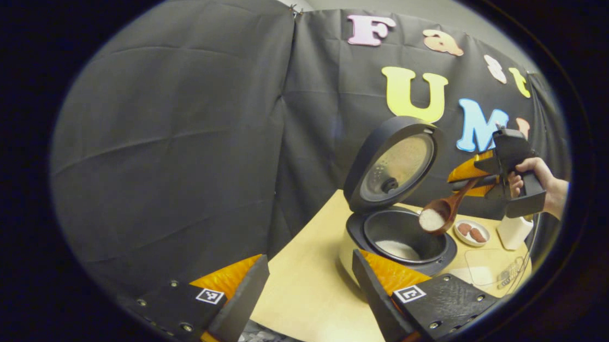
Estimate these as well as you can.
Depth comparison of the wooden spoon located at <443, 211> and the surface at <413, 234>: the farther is the surface at <413, 234>.
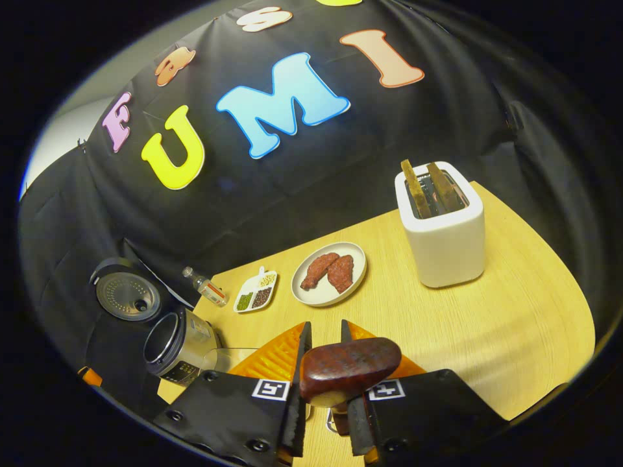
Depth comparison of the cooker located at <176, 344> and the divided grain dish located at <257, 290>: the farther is the divided grain dish.
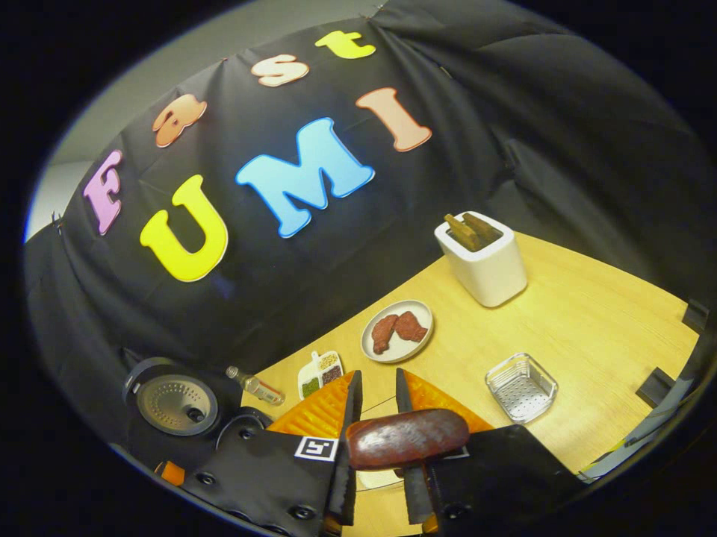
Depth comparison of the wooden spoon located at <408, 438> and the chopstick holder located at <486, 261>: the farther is the chopstick holder.
